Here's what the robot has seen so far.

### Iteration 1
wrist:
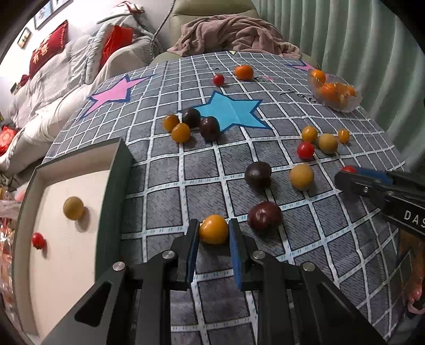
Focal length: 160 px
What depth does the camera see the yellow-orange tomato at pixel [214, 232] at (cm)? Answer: 10.9 centimetres.
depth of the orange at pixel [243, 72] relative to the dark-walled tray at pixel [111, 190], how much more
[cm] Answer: 14.7 centimetres.
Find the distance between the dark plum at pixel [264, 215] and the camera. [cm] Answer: 11.6 centimetres.

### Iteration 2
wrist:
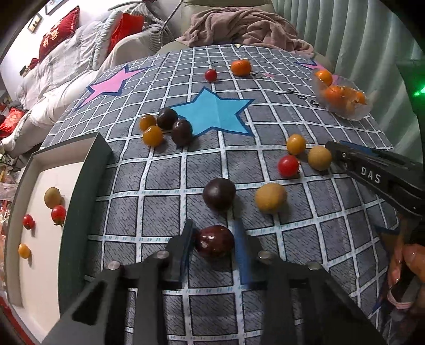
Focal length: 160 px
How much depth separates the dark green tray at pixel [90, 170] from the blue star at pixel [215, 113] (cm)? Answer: 6.5 centimetres.
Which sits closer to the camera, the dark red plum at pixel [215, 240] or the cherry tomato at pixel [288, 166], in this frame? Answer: The dark red plum.
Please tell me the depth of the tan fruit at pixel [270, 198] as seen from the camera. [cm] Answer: 11.7 centimetres.
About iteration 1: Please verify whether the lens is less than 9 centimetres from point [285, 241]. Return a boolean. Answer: False
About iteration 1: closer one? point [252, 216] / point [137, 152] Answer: Point [252, 216].
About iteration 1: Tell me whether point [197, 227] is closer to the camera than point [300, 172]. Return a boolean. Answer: True
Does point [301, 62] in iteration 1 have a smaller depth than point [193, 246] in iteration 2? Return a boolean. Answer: False
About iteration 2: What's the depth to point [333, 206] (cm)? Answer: 13.0 centimetres.
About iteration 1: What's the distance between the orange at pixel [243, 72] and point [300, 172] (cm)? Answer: 25.2 centimetres.
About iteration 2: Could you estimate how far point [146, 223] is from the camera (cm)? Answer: 13.0 centimetres.
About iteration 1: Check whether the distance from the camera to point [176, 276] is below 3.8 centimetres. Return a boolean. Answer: False
